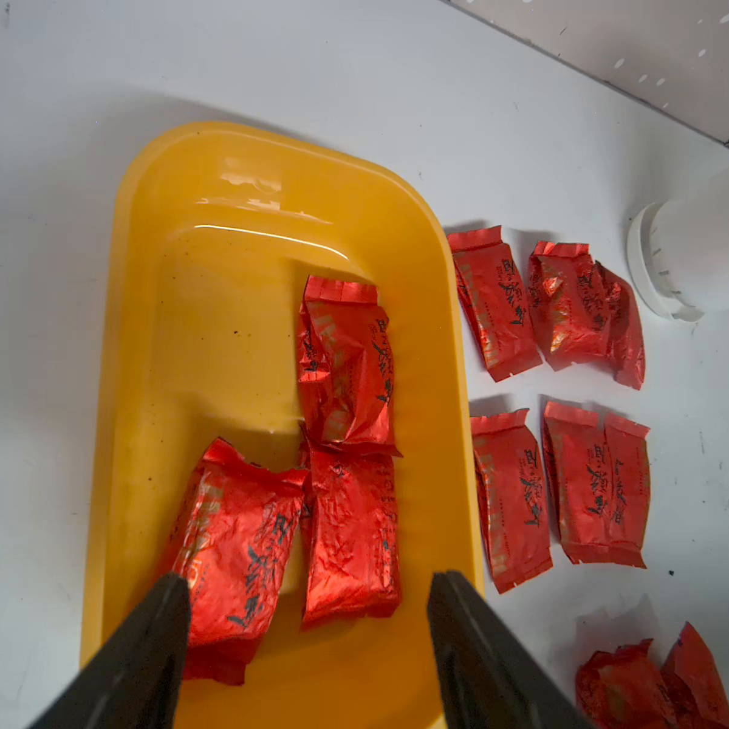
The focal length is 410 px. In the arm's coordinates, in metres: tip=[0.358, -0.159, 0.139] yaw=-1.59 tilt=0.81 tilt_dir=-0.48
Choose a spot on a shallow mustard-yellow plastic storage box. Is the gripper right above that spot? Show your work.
Shallow mustard-yellow plastic storage box: pixel (244, 208)
Spot straight below the gripper: (223, 530)
Offset right in the image ≈ 0.008 m
Offset up in the image ≈ 0.155 m
Image right, in the arm's axes = (cos(yaw), sin(yaw)) = (cos(-1.59), sin(-1.59)) = (-0.019, -1.000)
Image up, in the arm's axes = (-sin(yaw), cos(yaw)) = (1.000, -0.019)
Move = offset right × image right + offset up × image up = 0.008 × (-0.019, -1.000) + 0.155 × (1.000, -0.019) = (0.155, -0.011) m
Goal = tip + move = (0.358, -0.159) + (0.155, -0.011) = (0.513, -0.170) m
Distance to move = √(0.155² + (-0.011)²) = 0.155 m
Lined up (within 0.02 m)? 0.155 ≥ 0.02, so no
